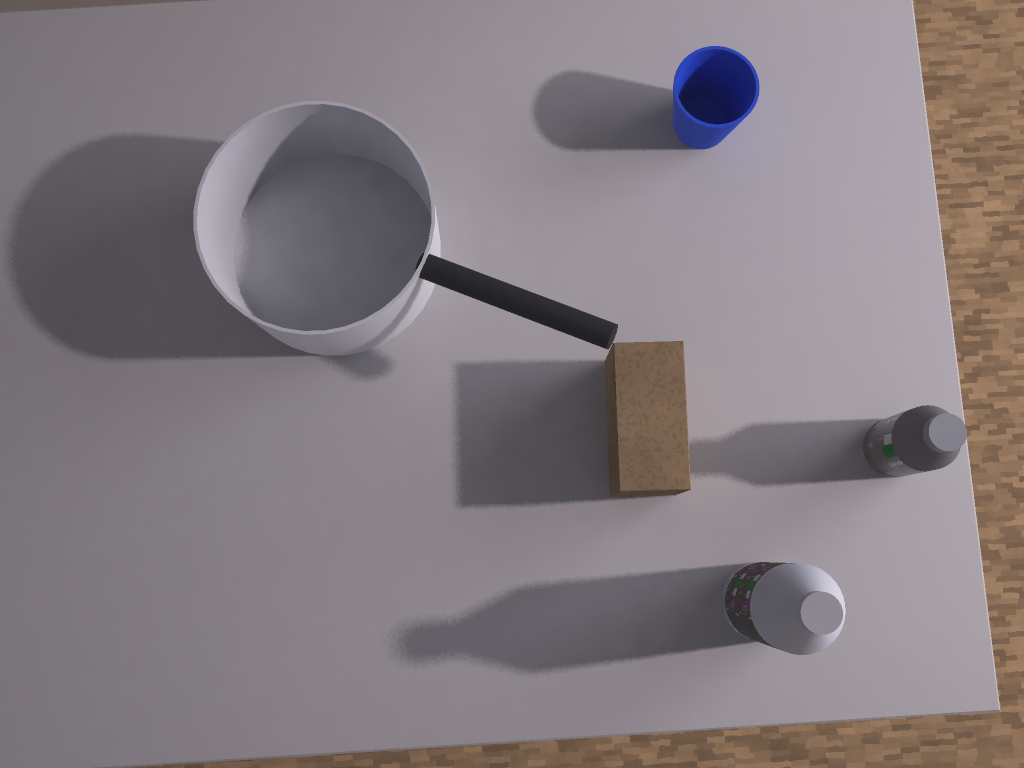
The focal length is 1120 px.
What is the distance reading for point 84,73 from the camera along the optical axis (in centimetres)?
106.8

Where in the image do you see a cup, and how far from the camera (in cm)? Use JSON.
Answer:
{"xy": [712, 95], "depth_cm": 105.1}

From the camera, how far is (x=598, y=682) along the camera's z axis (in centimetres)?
98.2

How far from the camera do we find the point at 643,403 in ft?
3.039

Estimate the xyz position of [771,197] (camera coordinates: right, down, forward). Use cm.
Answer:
(24.2, -17.4, 104.8)

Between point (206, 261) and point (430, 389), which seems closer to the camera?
point (206, 261)

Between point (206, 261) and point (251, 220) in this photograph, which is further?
point (251, 220)

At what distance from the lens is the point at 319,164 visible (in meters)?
1.050

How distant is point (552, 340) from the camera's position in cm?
102.8

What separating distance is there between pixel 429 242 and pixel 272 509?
28.4 cm

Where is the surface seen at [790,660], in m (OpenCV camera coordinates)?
(0.244, 0.242, 0.985)

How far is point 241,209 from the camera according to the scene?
1.035 metres

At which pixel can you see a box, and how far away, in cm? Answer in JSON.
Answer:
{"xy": [647, 419], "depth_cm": 92.4}

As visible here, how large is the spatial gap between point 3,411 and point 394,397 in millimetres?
355

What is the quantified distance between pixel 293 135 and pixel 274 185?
6.9cm

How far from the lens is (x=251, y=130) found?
37.40 inches

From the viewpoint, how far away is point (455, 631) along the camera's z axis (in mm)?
989

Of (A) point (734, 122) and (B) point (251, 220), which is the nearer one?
(A) point (734, 122)

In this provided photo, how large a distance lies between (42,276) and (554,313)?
49.2cm
